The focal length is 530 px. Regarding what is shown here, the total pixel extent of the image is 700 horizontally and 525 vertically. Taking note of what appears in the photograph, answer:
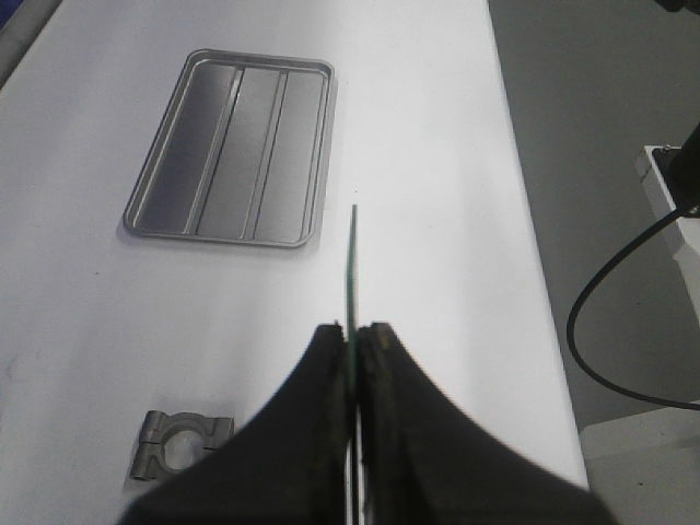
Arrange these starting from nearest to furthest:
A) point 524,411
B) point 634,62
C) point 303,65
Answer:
point 524,411
point 303,65
point 634,62

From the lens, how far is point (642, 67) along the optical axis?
1.670m

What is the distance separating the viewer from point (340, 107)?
51.9cm

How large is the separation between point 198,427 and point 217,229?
15.5cm

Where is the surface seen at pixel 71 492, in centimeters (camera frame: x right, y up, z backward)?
(-15.7, -14.3, -30.4)

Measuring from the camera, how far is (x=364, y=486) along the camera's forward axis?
3.62 inches

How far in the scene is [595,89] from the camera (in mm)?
1596

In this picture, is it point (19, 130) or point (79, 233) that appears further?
point (19, 130)

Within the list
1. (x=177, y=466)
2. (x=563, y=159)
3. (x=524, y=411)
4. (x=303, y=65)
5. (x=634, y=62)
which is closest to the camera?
(x=177, y=466)

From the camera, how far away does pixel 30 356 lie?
0.350 m

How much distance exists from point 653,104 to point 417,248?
1464mm

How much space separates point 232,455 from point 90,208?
1.341 feet

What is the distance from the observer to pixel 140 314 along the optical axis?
0.373 m

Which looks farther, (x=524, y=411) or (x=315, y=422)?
(x=524, y=411)

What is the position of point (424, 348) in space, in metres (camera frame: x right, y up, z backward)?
(0.051, -0.076, -0.371)

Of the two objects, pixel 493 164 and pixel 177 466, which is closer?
pixel 177 466

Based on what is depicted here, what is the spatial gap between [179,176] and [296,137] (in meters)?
0.109

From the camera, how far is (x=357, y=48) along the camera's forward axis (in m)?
0.579

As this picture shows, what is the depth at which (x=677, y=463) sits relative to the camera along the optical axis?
665mm

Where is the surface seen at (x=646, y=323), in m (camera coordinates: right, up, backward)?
(0.639, -0.183, -1.168)

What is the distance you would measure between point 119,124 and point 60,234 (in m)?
0.127

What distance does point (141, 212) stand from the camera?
42.3 centimetres

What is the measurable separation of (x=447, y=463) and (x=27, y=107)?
1.781 feet
